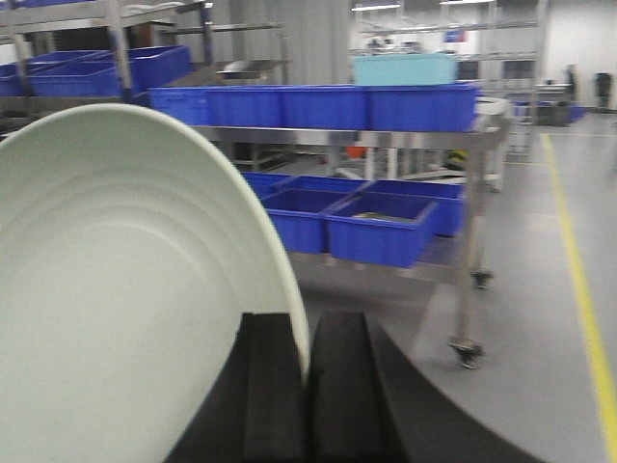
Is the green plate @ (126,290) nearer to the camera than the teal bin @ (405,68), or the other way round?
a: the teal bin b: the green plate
b: the green plate
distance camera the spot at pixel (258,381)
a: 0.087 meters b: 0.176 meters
a: 0.087 meters
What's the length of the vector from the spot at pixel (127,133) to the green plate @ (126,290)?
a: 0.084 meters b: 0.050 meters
b: 0.050 meters
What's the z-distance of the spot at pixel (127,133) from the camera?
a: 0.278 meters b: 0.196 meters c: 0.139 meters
c: 0.139 meters
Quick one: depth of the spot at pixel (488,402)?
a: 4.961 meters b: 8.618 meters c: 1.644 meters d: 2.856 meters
c: 1.644 meters
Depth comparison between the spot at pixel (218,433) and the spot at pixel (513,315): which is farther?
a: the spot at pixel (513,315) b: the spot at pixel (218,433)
a: the spot at pixel (513,315)
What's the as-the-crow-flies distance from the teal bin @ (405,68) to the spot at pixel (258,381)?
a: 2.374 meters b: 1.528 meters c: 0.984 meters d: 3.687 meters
b: 1.528 meters
